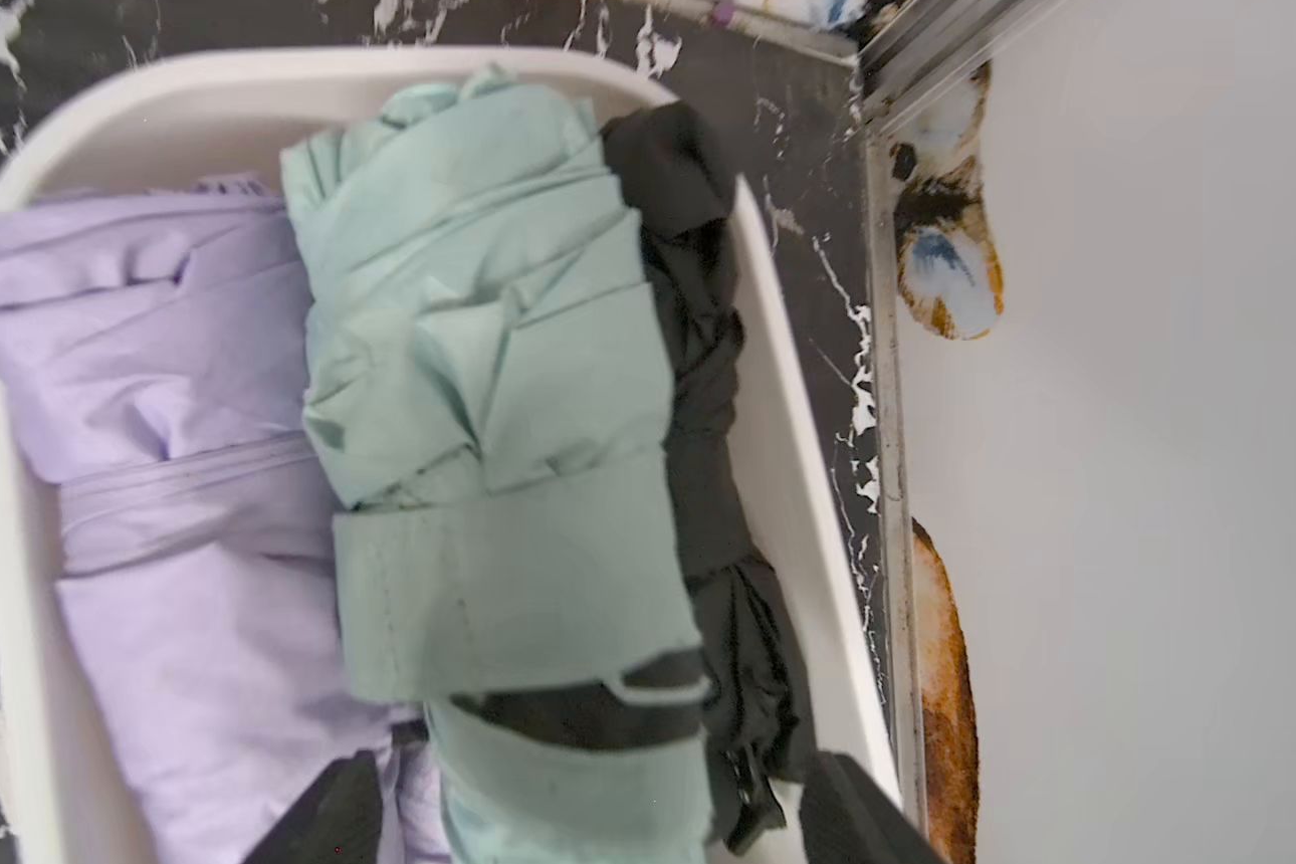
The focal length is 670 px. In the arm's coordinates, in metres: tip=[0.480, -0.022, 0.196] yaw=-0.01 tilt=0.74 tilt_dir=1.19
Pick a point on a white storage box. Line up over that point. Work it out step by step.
White storage box: at (205, 114)
Where the gripper would land: (570, 761)
Error right in the picture ~ -0.073 m
Error up in the picture ~ 0.116 m
Picture right, in the arm's axes = (cos(yaw), sin(yaw)) = (cos(-0.01), sin(-0.01)) = (1.000, -0.010)
Picture up, in the arm's axes = (-sin(yaw), cos(yaw)) = (0.010, 1.000)
Move = error right * picture right + error up * picture up = -0.073 * (1.000, -0.010) + 0.116 * (0.010, 1.000) = (-0.072, 0.117) m
Goal = tip + move = (0.480, -0.022) + (-0.072, 0.117) = (0.408, 0.095) m
Length of the move = sqrt((-0.072)**2 + 0.117**2) = 0.137 m
Already lined up (within 0.02 m)? 0.137 >= 0.02, so no
